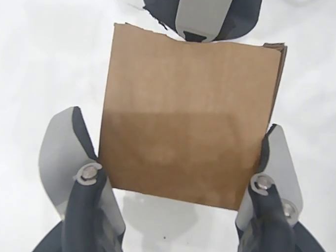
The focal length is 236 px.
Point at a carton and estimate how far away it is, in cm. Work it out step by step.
Position in the image: (194, 91)
Opposite edges: (103, 105), (267, 128)
Apparent size = sqrt((267 - 103)**2 + (128 - 105)**2) = 166 px
Real size ~ 7.7 cm
Depth = focal length * real size / apparent size = 236 * 7.7 / 166 = 10.9 cm
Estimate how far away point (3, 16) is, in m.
0.225
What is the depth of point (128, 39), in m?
0.111
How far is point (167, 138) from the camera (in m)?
0.108
